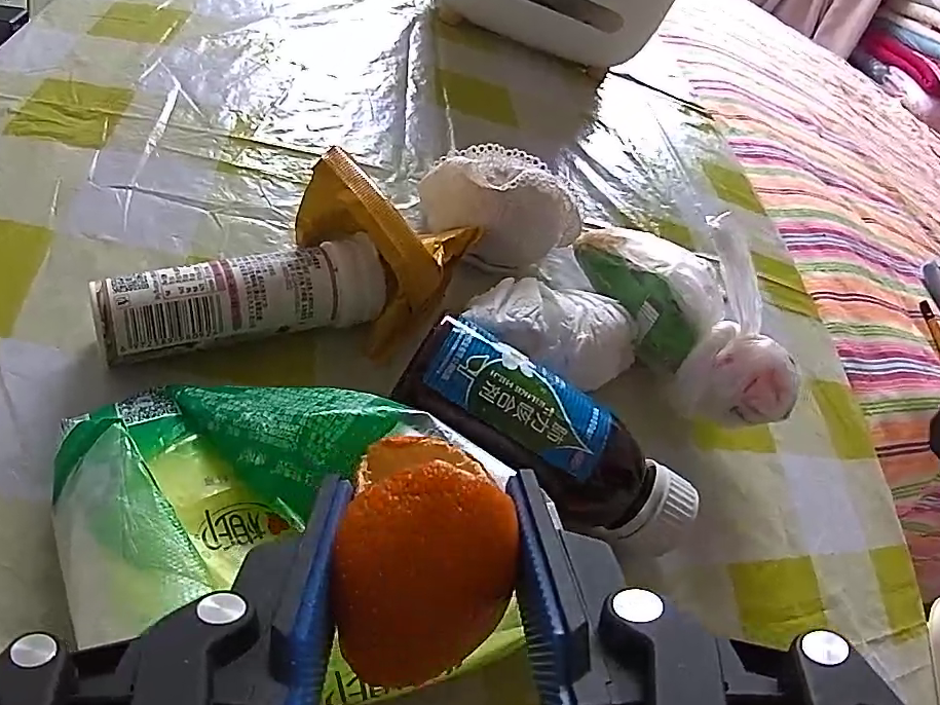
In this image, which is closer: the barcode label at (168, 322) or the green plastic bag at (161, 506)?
the green plastic bag
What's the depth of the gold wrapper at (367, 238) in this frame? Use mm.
226 millimeters
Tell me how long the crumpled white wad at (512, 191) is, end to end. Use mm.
65 millimeters
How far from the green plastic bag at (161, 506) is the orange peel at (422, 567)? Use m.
0.082 meters
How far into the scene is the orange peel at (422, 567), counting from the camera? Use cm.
9.2 centimeters
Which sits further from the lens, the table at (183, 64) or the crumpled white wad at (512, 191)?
the table
